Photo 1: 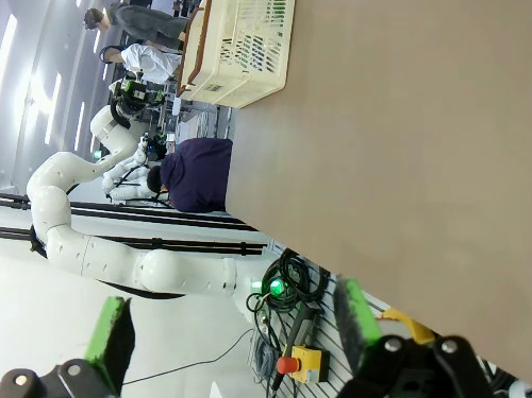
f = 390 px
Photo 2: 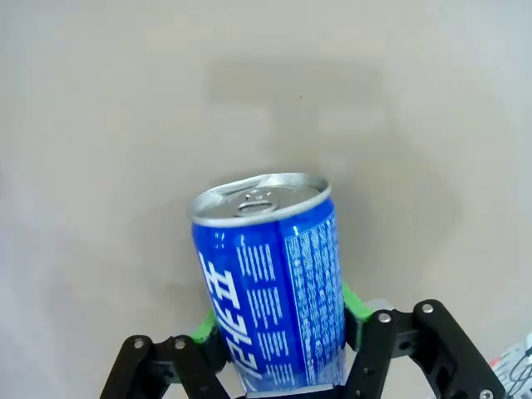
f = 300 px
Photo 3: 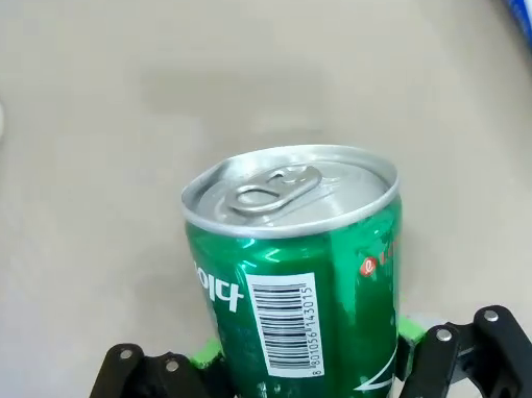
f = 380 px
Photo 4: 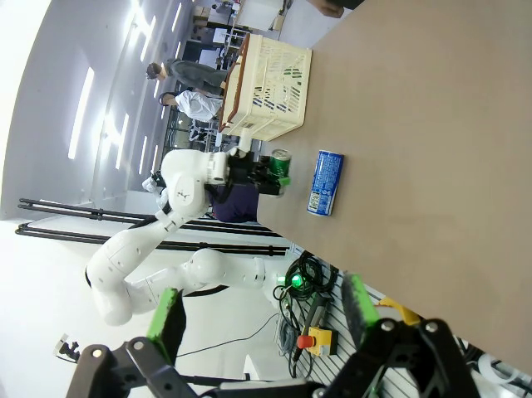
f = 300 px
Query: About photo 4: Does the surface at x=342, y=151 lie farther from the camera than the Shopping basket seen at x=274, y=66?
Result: No
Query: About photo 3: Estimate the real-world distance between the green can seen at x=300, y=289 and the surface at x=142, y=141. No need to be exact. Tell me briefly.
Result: About 0.1 m apart.
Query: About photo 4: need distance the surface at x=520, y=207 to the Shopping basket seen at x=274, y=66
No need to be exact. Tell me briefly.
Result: approx 0.7 m
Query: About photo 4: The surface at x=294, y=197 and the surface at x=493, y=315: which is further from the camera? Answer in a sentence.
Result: The surface at x=294, y=197 sits farther back.
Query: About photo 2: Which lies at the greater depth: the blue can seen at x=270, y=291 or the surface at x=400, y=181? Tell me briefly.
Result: Farther: the surface at x=400, y=181
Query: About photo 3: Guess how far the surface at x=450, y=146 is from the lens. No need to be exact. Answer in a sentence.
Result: It's about 0.2 m away.
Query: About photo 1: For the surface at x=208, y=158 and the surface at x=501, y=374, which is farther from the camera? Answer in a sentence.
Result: It's the surface at x=208, y=158.
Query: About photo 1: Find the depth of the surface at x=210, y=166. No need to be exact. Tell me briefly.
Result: Looks like 1.9 m.
